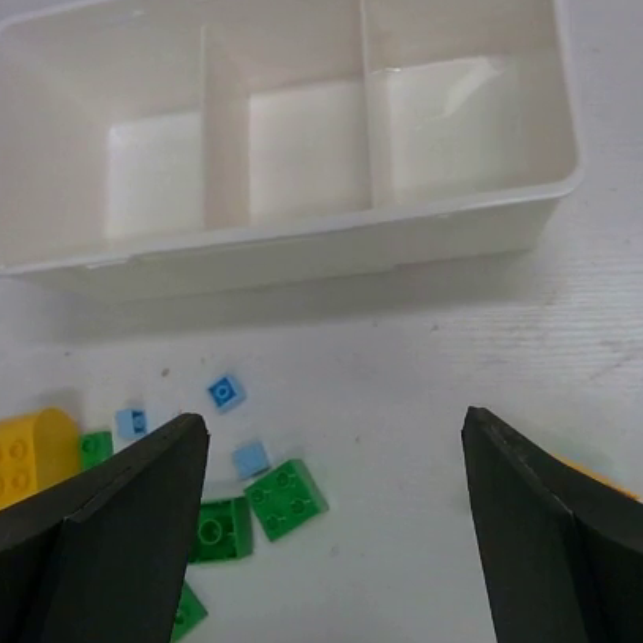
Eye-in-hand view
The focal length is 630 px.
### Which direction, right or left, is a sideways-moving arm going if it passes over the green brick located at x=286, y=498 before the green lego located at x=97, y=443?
left

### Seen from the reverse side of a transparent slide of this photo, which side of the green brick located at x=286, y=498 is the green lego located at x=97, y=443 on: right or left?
right

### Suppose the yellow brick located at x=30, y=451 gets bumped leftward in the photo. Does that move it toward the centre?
no

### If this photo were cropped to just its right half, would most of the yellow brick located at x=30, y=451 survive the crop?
no

